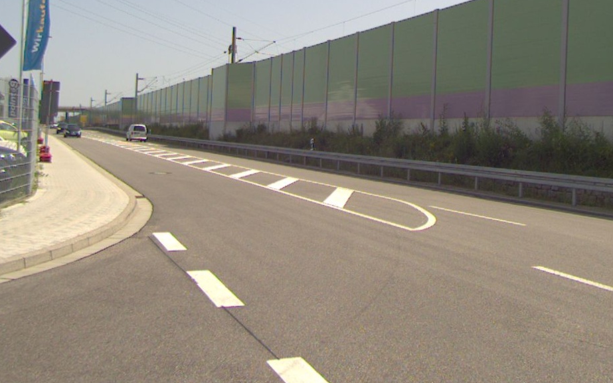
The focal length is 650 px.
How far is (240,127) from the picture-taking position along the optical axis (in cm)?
4984

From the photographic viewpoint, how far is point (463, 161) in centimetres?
2063

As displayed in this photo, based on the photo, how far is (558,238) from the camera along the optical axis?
9.55 m

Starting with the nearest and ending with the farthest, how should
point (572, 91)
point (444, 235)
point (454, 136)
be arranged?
point (444, 235) < point (572, 91) < point (454, 136)

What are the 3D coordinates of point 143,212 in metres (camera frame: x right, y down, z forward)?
(-2.93, 0.35, 11.75)

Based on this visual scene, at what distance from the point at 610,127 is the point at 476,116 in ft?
20.4

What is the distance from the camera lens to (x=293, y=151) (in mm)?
35840

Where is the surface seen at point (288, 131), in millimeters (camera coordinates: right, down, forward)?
(-1138, -3663, 40809)

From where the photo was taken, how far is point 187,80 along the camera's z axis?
71155 mm

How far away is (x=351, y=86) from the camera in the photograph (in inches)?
1373

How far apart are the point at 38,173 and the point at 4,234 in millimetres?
8849

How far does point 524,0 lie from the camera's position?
22511 mm

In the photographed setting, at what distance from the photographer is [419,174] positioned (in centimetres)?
2420

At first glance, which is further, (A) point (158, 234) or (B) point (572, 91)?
(B) point (572, 91)

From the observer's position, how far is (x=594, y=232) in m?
10.5

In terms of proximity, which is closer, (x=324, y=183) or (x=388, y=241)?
(x=388, y=241)

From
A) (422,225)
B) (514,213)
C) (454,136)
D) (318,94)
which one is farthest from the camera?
(318,94)

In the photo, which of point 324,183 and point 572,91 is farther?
point 572,91

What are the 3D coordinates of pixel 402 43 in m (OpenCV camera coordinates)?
(4.46, -6.67, 30.17)

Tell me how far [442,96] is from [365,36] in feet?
25.7

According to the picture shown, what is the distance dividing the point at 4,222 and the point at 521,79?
730 inches

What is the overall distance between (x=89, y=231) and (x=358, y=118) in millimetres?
25987

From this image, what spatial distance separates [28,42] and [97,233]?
10.4 metres
